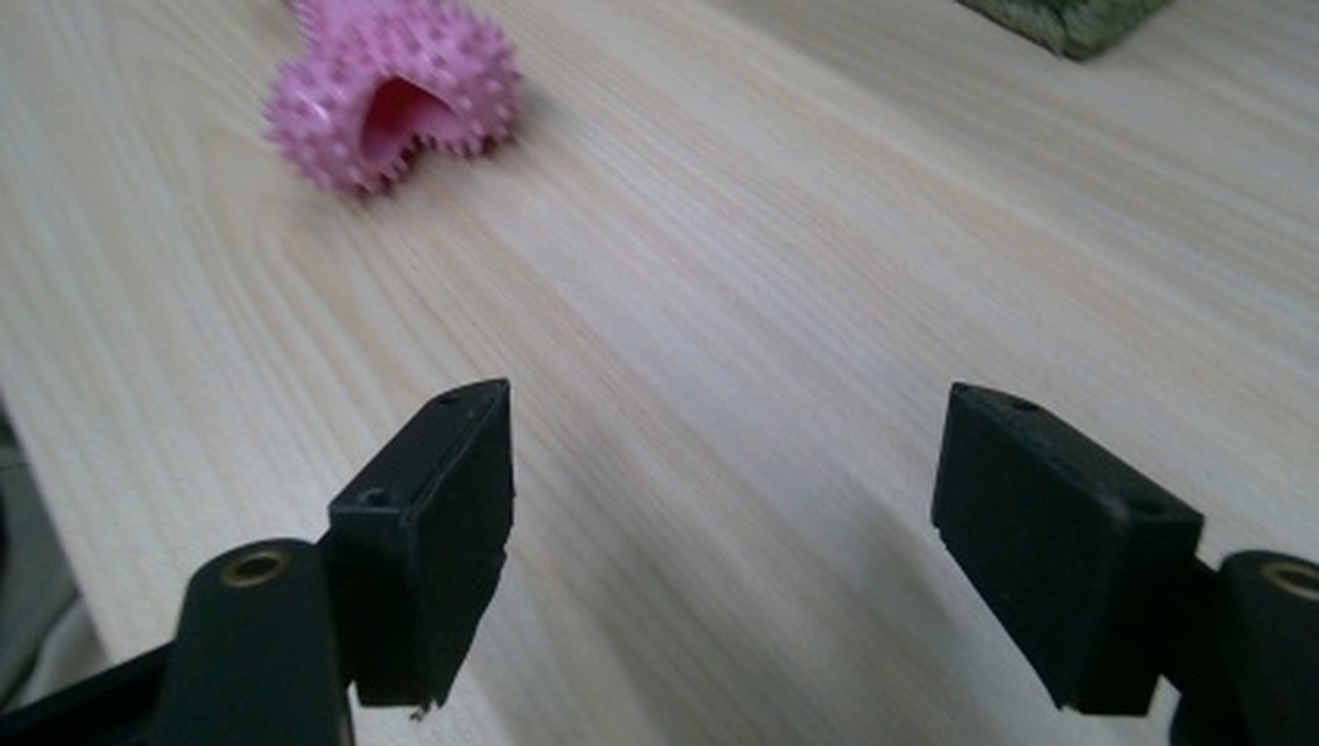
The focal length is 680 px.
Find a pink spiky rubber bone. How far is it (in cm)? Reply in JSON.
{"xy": [399, 82], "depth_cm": 15.5}
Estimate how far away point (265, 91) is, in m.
0.190
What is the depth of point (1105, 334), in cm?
13.1
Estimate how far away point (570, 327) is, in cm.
14.3
